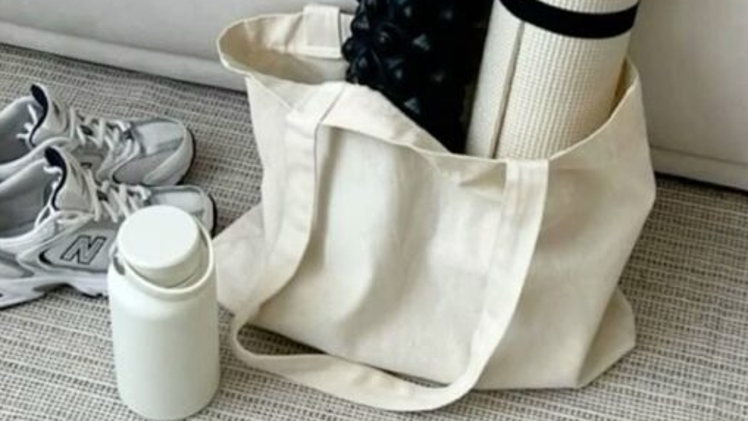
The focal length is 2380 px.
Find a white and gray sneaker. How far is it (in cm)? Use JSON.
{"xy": [44, 230], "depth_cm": 216.5}
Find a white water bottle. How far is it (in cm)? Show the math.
Pixel: (163, 314)
Endpoints: (159, 205), (168, 420)
Size in the image = sqrt((168 - 159)^2 + (420 - 205)^2) = 215 px
True size ≈ 18.4 cm
Distance from the camera = focal length * true size / size in the image = 2380 * 18.4 / 215 = 203.7 cm
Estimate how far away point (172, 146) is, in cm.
230.8
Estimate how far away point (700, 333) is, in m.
2.188
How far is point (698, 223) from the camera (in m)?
2.294
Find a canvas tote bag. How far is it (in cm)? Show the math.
Pixel: (422, 237)
Endpoints: (265, 177), (632, 315)
Size in the image = sqrt((632 - 265)^2 + (315 - 177)^2) = 392 px
True size ≈ 34.7 cm
Distance from the camera = focal length * true size / size in the image = 2380 * 34.7 / 392 = 210.7 cm
